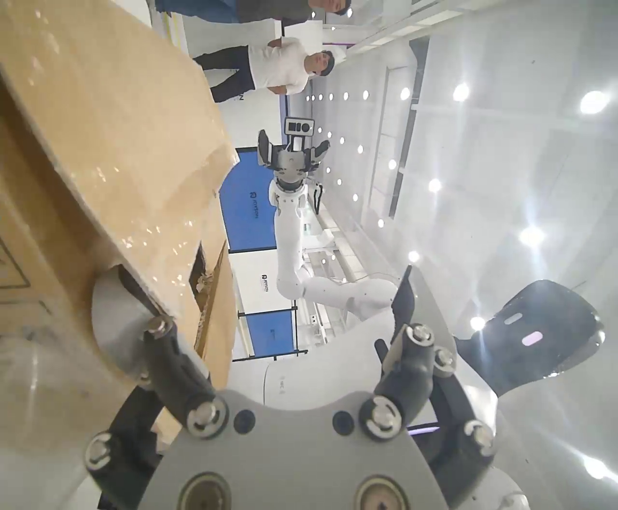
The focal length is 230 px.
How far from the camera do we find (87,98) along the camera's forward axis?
7.4 cm

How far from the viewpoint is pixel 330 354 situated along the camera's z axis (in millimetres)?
519

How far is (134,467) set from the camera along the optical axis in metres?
0.06

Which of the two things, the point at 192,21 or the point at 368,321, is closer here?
the point at 368,321

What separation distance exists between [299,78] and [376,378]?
2.59 m

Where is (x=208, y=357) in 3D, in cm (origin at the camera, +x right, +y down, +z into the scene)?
(-8.0, 9.0, 21.1)

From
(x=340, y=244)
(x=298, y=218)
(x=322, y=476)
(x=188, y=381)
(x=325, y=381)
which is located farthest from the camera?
(x=340, y=244)

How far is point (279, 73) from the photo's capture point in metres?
2.09

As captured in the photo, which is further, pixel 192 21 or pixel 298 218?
pixel 192 21

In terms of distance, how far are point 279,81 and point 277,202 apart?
219.5 centimetres

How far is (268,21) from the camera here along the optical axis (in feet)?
6.79

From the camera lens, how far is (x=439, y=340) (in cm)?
8.4

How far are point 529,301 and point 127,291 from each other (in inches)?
25.98

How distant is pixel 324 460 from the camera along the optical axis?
0.05 meters

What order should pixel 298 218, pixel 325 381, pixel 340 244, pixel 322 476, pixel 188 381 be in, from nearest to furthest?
1. pixel 322 476
2. pixel 188 381
3. pixel 325 381
4. pixel 298 218
5. pixel 340 244

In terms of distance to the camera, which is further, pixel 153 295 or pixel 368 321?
pixel 368 321

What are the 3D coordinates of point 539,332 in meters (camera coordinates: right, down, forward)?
(0.470, 0.142, 0.413)

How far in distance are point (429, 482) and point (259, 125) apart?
304.2 centimetres

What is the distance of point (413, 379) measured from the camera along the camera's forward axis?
0.07m

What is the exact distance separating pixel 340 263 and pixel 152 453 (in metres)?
5.90

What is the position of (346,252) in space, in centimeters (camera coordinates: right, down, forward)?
(130.2, -17.1, 593.7)

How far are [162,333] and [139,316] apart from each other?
1.4cm

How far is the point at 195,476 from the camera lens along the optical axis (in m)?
0.05
